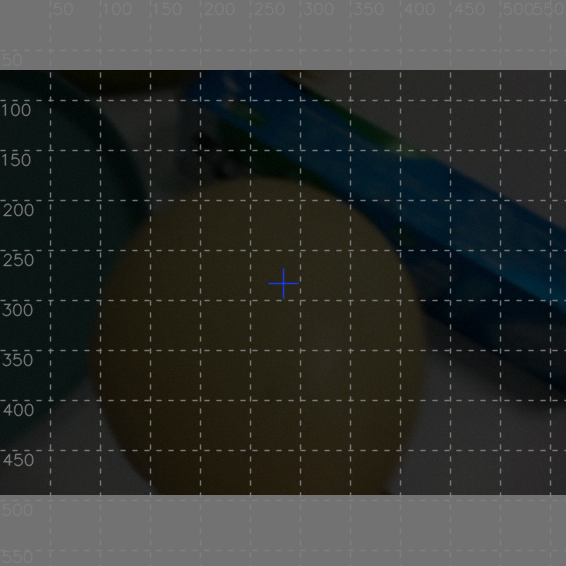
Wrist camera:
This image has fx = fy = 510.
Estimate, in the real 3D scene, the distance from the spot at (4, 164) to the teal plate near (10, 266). Looks like 56 mm.
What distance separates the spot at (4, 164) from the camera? Around 253 mm.
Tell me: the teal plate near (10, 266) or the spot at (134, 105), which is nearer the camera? The teal plate near (10, 266) is nearer the lens.
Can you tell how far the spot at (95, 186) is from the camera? It's about 257 mm away.
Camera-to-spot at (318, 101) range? Approximately 246 mm.
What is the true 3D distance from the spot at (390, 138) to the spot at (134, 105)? Close to 150 mm.
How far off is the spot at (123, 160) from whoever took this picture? 256 mm or so.
